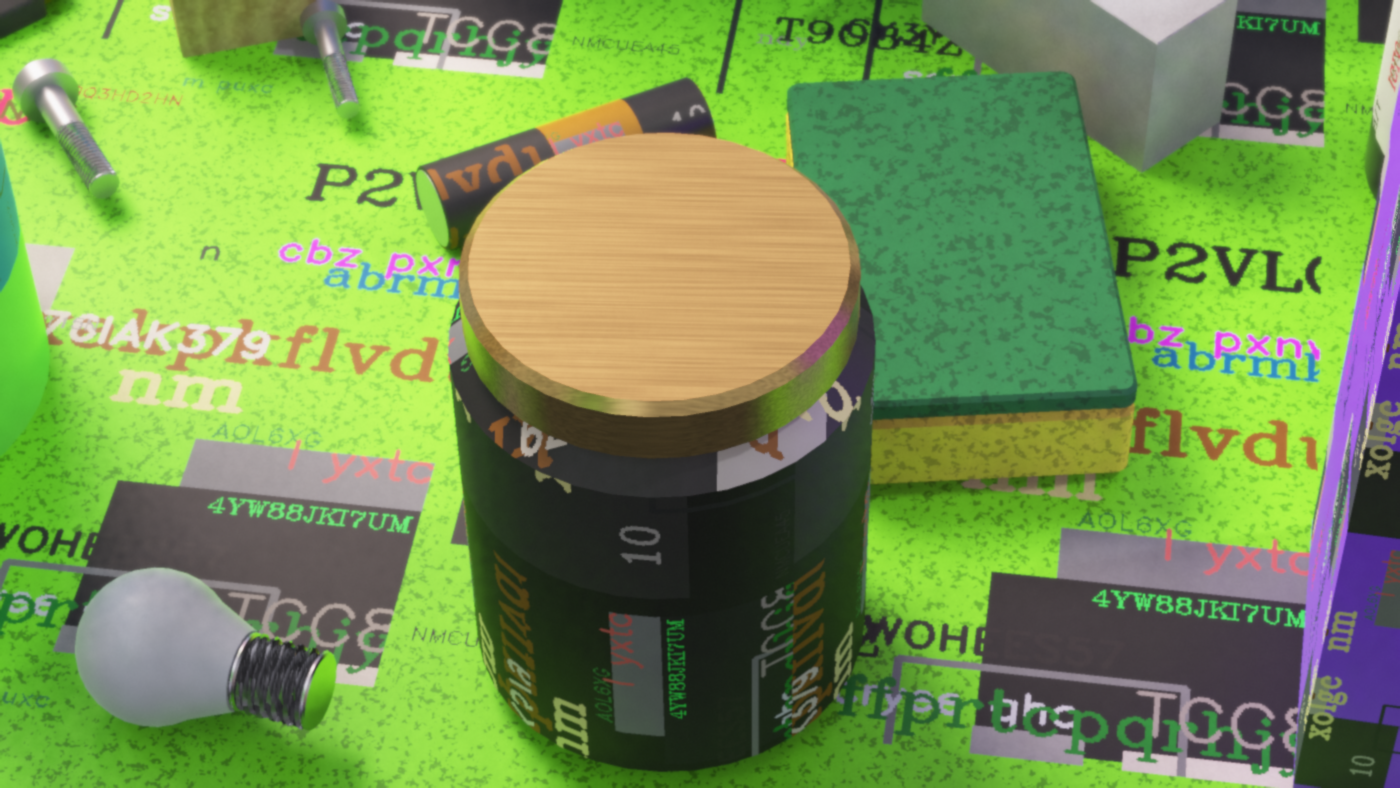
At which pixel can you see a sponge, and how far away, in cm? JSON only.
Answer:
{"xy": [976, 271], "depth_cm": 69.0}

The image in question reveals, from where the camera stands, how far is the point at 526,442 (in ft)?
1.868

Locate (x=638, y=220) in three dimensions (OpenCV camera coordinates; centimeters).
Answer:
(-1.2, -3.3, 58.4)

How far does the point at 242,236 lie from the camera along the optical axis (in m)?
0.740

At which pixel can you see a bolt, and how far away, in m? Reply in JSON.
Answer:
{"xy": [327, 35], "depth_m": 0.777}

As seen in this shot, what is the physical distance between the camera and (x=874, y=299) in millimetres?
684

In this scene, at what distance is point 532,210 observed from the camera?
1.923 ft

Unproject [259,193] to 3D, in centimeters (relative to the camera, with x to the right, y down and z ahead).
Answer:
(-10.6, -4.8, 75.1)

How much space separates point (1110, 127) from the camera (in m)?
0.751

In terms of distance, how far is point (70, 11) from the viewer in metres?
0.798

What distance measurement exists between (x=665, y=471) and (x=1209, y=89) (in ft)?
0.800

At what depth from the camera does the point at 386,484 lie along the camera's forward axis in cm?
68.6

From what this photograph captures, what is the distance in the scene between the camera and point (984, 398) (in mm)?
664

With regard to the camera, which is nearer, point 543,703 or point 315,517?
point 543,703

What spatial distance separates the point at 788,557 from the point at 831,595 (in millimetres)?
25

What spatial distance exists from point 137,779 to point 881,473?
17.2cm

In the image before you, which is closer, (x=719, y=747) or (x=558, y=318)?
(x=558, y=318)

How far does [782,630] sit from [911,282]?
0.115 meters

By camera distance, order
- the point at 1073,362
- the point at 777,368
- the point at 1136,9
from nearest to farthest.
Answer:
the point at 777,368
the point at 1073,362
the point at 1136,9
